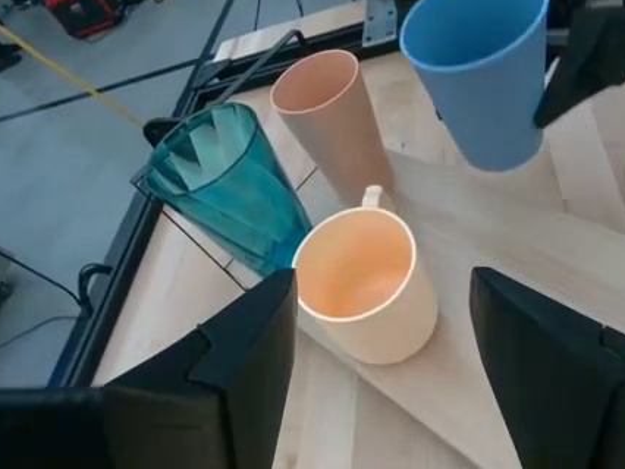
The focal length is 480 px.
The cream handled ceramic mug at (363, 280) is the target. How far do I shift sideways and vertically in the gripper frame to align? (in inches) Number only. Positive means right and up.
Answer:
0.2, -4.6
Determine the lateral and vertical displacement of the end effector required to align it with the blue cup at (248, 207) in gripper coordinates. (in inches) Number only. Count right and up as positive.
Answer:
-3.0, -2.2
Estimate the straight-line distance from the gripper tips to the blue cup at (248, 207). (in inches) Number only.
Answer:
9.2
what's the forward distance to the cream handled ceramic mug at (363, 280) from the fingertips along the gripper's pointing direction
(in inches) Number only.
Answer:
8.8
